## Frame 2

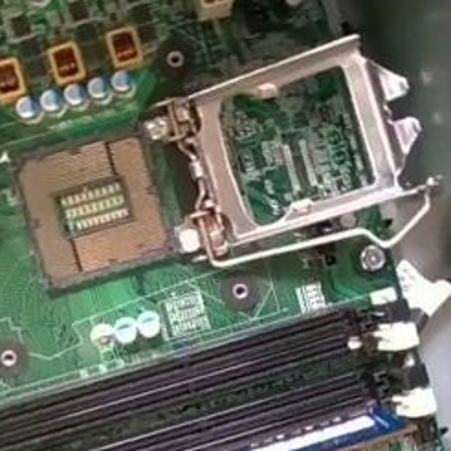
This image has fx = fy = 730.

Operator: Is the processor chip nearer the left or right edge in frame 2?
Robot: left
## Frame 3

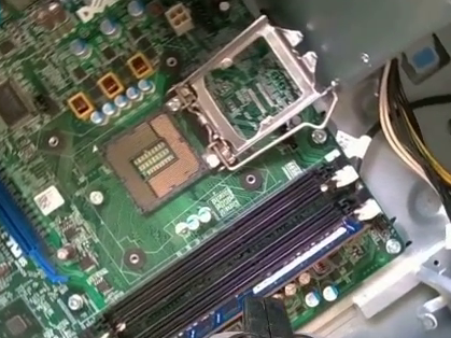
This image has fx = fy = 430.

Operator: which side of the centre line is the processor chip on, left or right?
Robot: left
